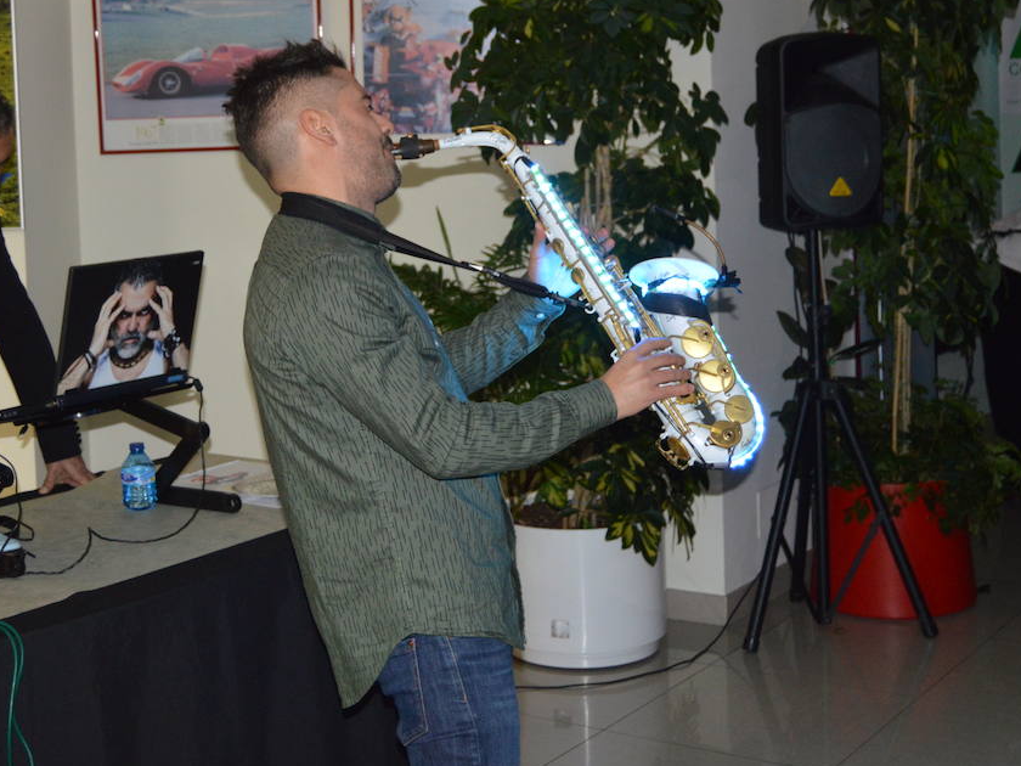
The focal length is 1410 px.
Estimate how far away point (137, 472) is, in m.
3.100
